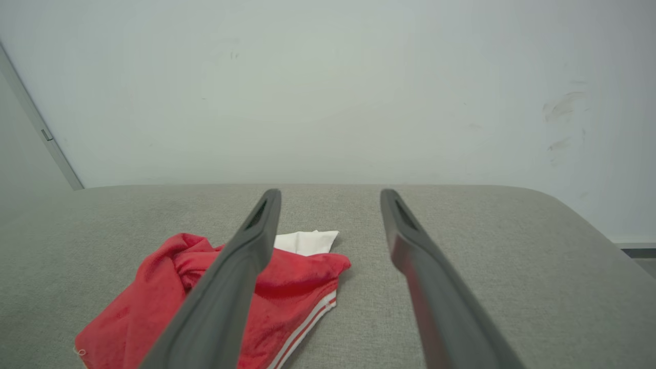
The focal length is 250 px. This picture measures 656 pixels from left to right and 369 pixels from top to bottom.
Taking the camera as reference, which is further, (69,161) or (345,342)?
(69,161)

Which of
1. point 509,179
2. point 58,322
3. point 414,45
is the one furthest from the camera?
point 509,179

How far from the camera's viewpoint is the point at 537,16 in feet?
1.537

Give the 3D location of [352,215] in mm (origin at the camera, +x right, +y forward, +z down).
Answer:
(40, 397, 53)

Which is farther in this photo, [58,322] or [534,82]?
[534,82]

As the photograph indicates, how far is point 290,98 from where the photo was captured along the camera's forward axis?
1.933ft

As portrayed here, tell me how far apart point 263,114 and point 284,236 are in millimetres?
382

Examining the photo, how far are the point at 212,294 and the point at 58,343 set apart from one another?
341mm

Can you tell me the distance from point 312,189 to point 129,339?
35.5 centimetres

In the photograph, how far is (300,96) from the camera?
1.914 ft

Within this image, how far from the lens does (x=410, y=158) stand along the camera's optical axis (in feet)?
2.051

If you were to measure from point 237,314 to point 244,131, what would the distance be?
62.8 cm

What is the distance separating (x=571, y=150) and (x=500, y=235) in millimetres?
448

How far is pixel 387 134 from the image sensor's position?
602 mm

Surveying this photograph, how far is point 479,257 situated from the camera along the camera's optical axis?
309 mm

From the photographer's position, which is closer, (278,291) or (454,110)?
(278,291)

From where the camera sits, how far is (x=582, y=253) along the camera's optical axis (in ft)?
1.017

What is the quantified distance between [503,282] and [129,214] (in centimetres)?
58.6

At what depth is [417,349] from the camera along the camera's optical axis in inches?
8.70

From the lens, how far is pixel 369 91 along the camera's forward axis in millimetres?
563

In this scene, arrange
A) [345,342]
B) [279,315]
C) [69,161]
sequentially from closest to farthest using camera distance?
[279,315]
[345,342]
[69,161]

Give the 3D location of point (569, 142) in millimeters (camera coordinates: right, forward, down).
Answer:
(580, 571, -94)

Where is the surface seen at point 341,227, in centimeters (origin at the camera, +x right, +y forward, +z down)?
(2.2, 37.1, 6.8)
